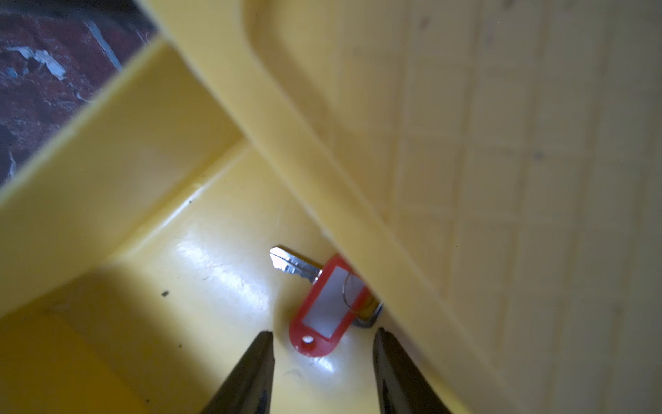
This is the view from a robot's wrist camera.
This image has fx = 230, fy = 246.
**Need the farther of pixel x=264, y=332 and pixel x=64, y=97 from the camera.**
Pixel x=64, y=97

**Checking: how far is pixel x=260, y=391 from pixel x=264, y=332 in cm?**
About 1.9 cm

**Measure the straight-line distance from pixel x=381, y=376 to pixel x=281, y=354. In cm, please.**
About 6.4 cm

**distance camera pixel x=381, y=376
In cm, please.**
About 8.7 cm

**If I'm looking through this camera, how far away is pixel x=244, y=377 in cm?**
About 7.0 cm

**What's the depth to pixel x=393, y=377 in cm?**
About 7.1 cm

**I'm wondering how far pixel x=393, y=377 is from pixel x=64, y=97. In cm, please.**
About 35.7 cm

